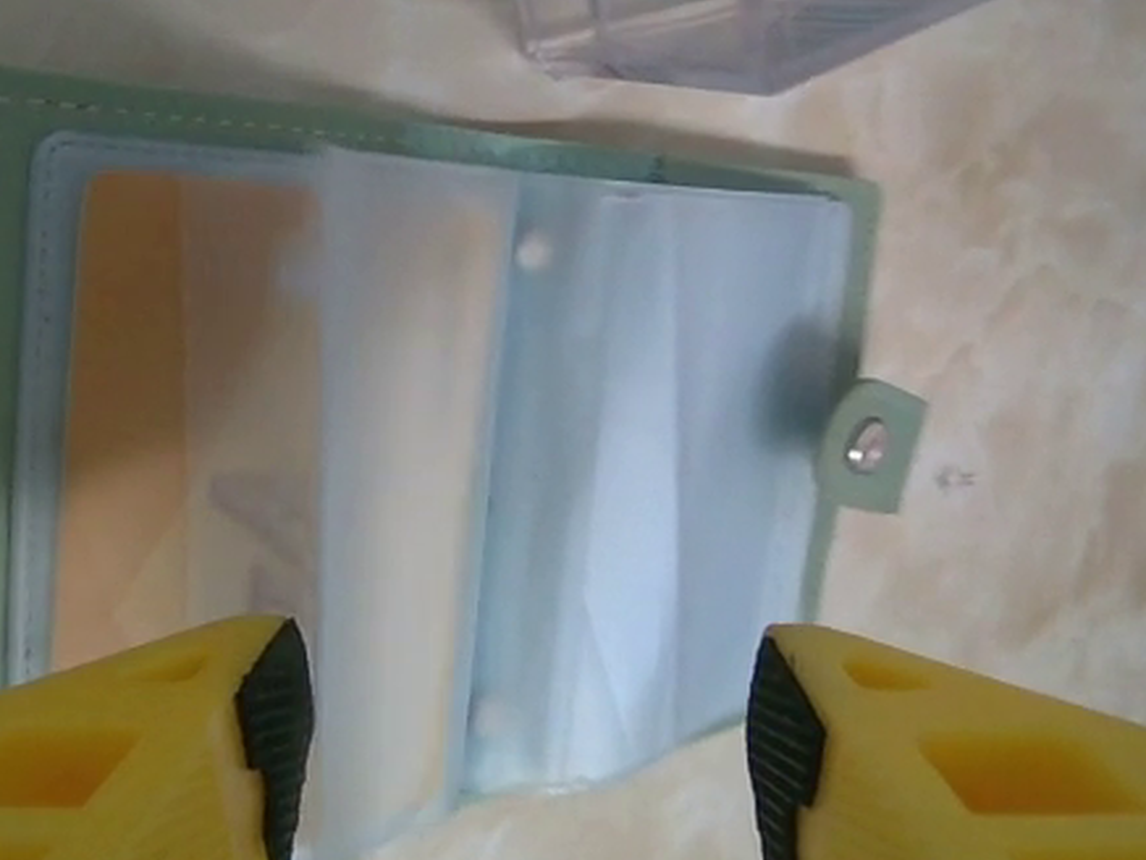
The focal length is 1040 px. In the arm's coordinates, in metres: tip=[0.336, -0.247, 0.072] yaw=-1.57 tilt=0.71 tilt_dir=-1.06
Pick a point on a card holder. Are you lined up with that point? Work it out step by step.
Card holder: at (407, 447)
Going straight down, the gripper lands at: (281, 505)
Gap right in the image ≈ 0.019 m
Gap up in the image ≈ 0.005 m
Image right, in the arm's axes = (cos(yaw), sin(yaw)) = (cos(-1.57), sin(-1.57)) = (0.001, -1.000)
Image up, in the arm's axes = (-sin(yaw), cos(yaw)) = (1.000, 0.001)
Move = gap right · image right + gap up · image up = 0.019 · (0.001, -1.000) + 0.005 · (1.000, 0.001) = (0.005, -0.019) m
Goal = tip + move = (0.336, -0.247) + (0.005, -0.019) = (0.341, -0.266) m
Length of the move = √(0.005² + (-0.019)²) = 0.01965 m
Lined up (within 0.02 m)? 0.01965 < 0.02, so yes
